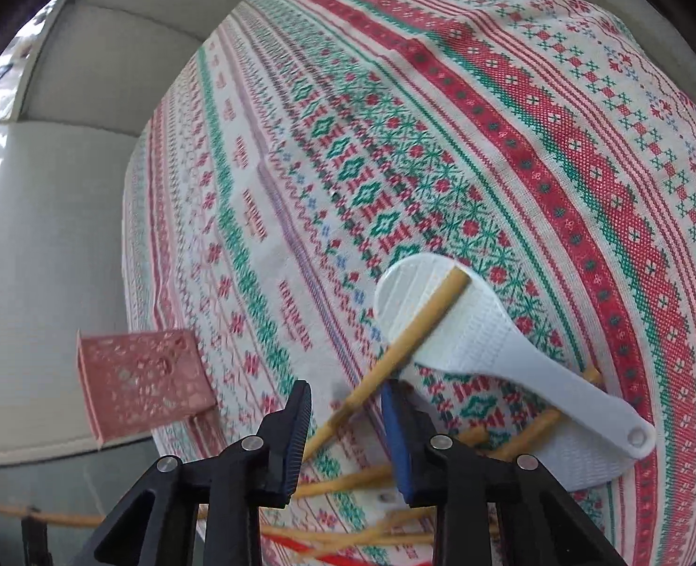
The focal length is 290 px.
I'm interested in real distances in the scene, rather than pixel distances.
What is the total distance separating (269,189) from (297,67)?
0.359 ft

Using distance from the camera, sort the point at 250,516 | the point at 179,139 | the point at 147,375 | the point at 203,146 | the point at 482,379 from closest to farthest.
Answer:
1. the point at 250,516
2. the point at 482,379
3. the point at 147,375
4. the point at 203,146
5. the point at 179,139

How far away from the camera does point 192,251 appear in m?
0.219

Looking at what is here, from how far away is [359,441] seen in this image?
13.2cm

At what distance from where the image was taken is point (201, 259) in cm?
20.8

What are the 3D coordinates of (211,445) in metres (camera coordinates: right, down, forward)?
(-0.121, 0.139, 0.205)

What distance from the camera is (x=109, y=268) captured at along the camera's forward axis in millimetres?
503

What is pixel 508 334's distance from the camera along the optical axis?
9.7 cm

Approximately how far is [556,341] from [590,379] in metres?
0.023

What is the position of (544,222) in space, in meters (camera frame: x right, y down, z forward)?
(0.076, -0.026, 0.093)

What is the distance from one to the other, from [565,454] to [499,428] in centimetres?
3.5

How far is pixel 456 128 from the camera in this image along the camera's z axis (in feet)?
0.367

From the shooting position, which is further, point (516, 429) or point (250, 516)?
point (516, 429)

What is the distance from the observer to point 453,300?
0.110 m

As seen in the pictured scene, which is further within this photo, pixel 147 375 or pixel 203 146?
pixel 203 146

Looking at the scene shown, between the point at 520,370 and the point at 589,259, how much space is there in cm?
5.2

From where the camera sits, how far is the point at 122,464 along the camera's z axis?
10.85 inches
